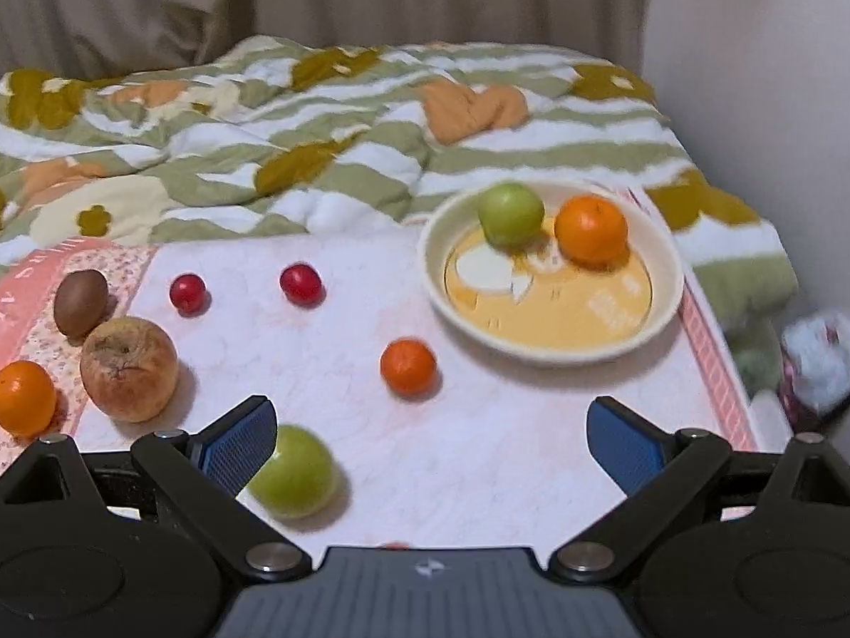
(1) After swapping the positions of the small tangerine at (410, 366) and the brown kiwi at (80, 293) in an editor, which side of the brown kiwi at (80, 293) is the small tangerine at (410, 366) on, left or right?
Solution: left
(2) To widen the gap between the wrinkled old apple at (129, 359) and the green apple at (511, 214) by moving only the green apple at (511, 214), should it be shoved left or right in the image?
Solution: right
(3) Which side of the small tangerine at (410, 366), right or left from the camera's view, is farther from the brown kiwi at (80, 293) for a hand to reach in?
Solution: right
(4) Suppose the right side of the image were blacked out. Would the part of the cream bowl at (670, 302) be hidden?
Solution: yes
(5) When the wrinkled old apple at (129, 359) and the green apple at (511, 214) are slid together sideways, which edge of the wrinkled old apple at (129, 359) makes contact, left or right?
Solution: right
